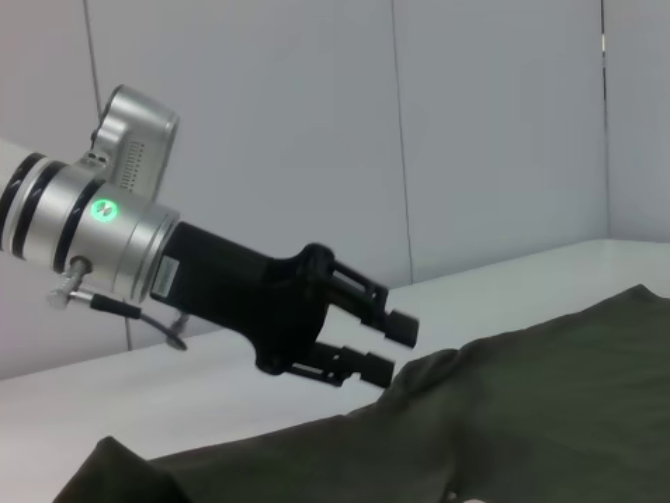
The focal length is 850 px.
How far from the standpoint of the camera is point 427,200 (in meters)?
1.11

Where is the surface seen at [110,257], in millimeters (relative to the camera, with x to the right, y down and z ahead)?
(-116, 3, 449)

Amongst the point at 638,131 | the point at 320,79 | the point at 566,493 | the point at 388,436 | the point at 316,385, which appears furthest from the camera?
the point at 638,131

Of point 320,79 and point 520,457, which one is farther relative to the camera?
point 320,79

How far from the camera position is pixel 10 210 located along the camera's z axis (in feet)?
1.44

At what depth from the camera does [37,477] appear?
0.56 metres

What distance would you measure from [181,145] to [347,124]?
0.713 feet

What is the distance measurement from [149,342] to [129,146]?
455 mm

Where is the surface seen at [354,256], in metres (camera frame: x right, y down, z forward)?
(0.024, 0.006, 1.055)

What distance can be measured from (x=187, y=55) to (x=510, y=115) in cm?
48.2

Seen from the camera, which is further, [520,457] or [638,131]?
[638,131]

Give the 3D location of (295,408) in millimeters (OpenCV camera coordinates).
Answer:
(-29, 118, 645)

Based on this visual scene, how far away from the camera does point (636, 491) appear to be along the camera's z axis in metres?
0.45

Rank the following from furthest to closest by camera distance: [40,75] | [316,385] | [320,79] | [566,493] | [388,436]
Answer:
[320,79]
[40,75]
[316,385]
[388,436]
[566,493]

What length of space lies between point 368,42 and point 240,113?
200 millimetres

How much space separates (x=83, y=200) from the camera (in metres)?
0.45

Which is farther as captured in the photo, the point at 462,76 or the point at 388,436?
the point at 462,76

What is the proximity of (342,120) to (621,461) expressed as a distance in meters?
0.63

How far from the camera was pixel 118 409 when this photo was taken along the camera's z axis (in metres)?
0.69

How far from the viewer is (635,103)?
1.23m

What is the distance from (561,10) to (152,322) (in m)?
0.77

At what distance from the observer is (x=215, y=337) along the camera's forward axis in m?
0.90

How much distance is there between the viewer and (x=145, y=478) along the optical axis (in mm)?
461
